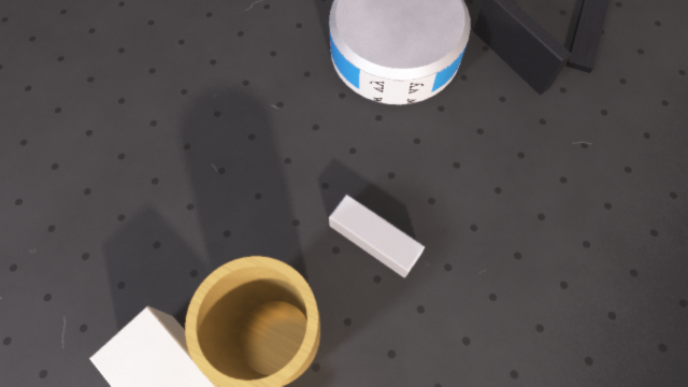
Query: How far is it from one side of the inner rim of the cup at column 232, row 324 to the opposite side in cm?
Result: 4.4
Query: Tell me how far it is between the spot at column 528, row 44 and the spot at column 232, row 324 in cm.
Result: 23.1
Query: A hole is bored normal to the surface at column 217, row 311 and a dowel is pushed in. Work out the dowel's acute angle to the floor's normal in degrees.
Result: 88
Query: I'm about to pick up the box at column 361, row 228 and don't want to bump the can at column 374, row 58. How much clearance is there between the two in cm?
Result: 6.9
